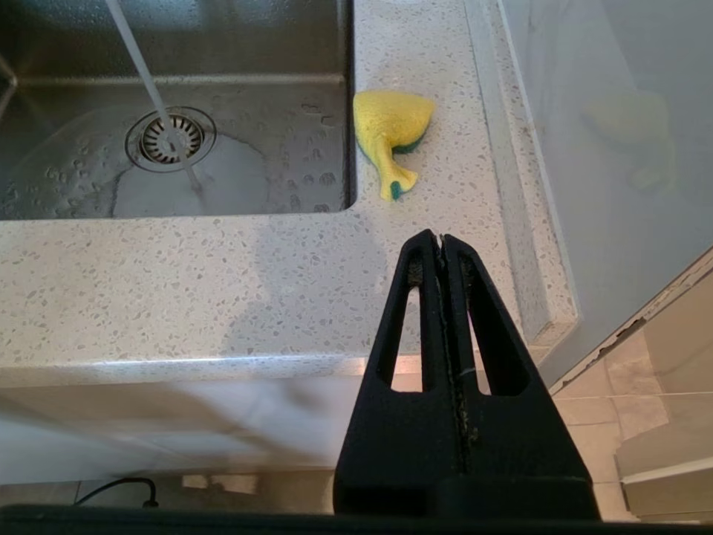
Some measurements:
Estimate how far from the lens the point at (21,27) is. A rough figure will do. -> around 25 inches
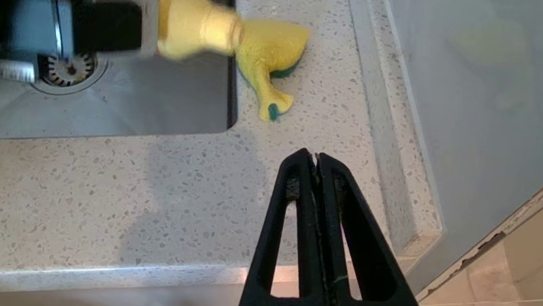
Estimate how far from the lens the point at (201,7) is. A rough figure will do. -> around 11 inches
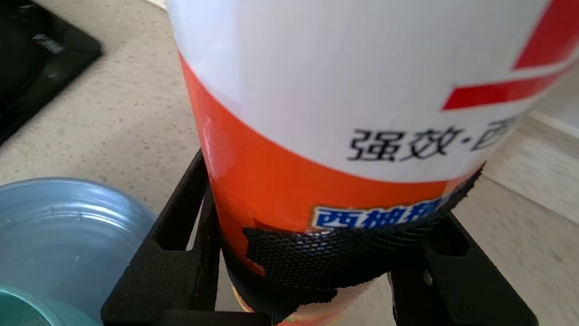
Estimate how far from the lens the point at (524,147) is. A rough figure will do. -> around 8 inches
